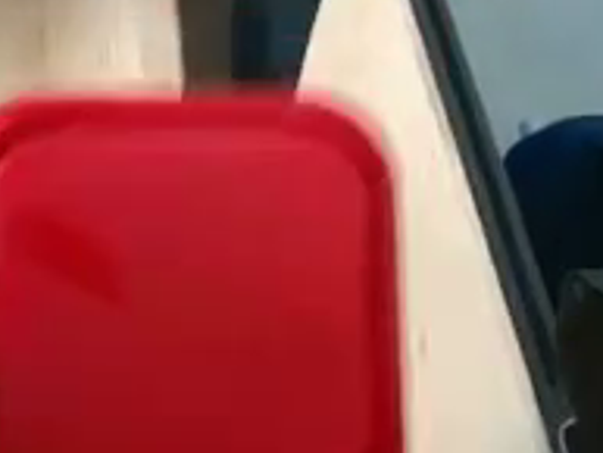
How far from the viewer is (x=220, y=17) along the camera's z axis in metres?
0.171

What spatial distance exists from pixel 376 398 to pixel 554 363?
34.3 centimetres

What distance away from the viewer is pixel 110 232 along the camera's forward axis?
0.094m

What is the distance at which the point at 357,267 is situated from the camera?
0.101 m

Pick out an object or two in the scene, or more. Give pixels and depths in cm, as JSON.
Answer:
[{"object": "red lid", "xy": [173, 317], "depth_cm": 9.6}]

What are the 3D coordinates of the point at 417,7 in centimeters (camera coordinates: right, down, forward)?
(5.5, -10.7, 50.2)

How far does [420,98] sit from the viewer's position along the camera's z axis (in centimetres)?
47.4

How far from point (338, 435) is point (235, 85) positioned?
0.255 feet

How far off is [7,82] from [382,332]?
12.98 inches

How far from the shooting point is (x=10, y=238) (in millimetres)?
92

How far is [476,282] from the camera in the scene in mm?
436

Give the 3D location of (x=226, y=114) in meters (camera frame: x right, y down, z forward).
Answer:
(-0.008, -0.011, 0.098)

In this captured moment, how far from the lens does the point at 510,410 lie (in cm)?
41.4

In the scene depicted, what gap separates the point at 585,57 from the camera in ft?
5.458
